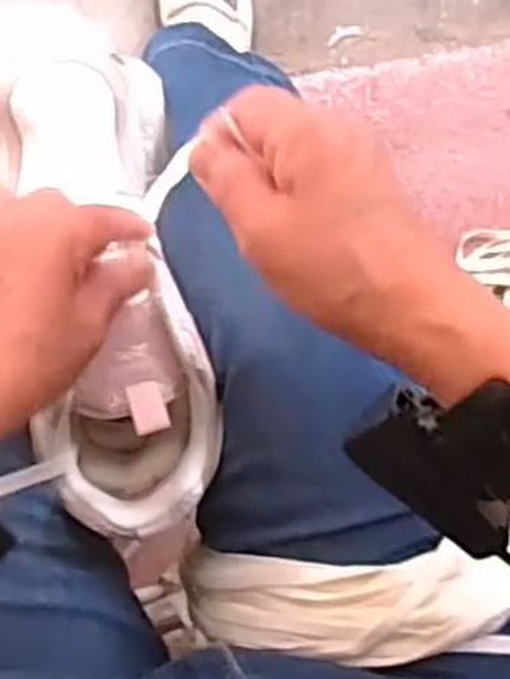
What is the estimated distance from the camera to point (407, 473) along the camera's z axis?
341 mm

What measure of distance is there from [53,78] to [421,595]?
0.297 m

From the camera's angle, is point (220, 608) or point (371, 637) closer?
point (371, 637)

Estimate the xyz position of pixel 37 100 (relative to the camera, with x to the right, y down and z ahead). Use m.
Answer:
(-0.103, -0.112, 0.447)

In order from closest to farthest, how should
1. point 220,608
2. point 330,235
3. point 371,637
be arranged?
point 330,235, point 371,637, point 220,608

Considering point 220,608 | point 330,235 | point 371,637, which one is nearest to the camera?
point 330,235

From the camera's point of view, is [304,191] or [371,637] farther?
[371,637]

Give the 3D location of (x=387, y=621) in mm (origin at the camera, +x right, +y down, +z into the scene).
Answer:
(61, 130, 413)

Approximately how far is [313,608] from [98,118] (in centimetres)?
26.0

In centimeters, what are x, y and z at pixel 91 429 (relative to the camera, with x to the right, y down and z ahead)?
(-9.0, 5.0, 49.9)

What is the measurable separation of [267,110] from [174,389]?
15.9 centimetres

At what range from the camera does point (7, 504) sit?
426mm

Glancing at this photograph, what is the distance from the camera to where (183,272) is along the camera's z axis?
1.499 feet

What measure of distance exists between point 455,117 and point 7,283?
2.167 ft

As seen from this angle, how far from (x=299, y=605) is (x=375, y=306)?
19.3 centimetres

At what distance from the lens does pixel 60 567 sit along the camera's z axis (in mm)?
441

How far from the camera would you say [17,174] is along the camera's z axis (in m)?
0.473

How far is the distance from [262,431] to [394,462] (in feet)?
0.373

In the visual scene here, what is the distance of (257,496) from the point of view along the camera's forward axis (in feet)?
1.484

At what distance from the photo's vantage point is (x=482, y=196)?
902 mm

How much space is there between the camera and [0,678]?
0.420 meters

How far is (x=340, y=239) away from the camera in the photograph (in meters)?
0.303
